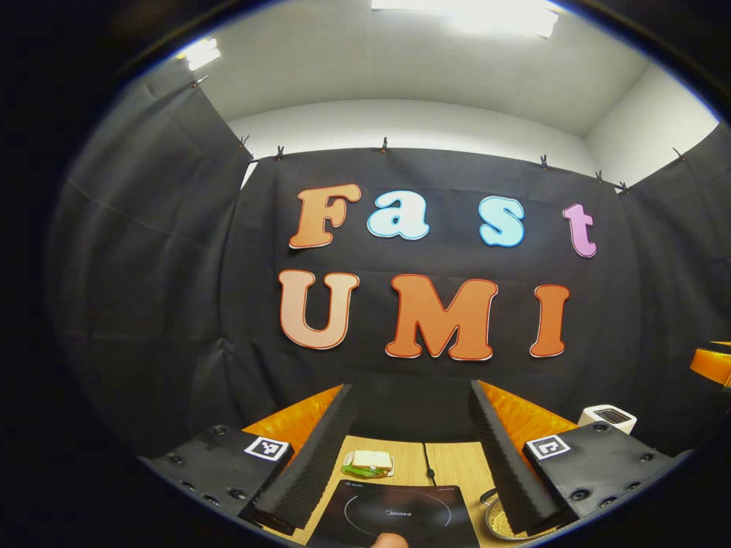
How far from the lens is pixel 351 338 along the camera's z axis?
2.643ft

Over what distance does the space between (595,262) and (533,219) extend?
343 mm

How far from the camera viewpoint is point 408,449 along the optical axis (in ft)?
1.978

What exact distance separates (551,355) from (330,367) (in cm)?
78.3

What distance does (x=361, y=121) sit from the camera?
5.126ft

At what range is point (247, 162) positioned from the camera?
1.107 m

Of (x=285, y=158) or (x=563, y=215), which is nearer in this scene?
(x=563, y=215)

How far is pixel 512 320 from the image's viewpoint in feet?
2.238

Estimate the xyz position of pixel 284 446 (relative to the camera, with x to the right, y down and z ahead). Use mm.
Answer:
(-36, 77, 70)

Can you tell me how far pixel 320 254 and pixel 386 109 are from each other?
1.619 metres

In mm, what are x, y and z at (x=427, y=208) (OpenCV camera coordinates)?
(224, -280, 852)

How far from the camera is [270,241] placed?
0.995 m

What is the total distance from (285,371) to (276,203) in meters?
0.810

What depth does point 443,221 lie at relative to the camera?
82.5cm

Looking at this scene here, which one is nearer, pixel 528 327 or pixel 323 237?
pixel 528 327

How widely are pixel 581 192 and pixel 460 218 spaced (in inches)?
25.24

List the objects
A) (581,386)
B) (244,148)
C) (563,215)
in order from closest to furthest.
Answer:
(581,386)
(563,215)
(244,148)

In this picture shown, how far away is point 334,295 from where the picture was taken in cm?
84.1

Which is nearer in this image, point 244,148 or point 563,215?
point 563,215

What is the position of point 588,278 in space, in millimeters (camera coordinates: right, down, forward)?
(837, 16, 633)

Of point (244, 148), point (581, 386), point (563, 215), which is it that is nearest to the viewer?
point (581, 386)

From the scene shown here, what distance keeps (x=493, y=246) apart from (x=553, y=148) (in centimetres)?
159.3

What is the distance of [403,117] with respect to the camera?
4.991ft
